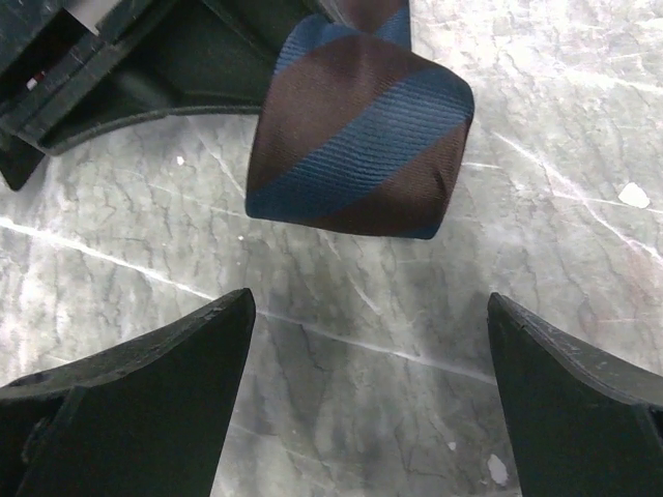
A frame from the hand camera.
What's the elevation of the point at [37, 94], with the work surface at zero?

6.4 centimetres

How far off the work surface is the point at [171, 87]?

4.7 centimetres

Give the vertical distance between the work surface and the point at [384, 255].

0.0 centimetres

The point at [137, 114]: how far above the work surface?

4.8 centimetres

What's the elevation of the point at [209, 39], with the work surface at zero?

5.4 centimetres

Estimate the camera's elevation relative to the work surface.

15.8 centimetres

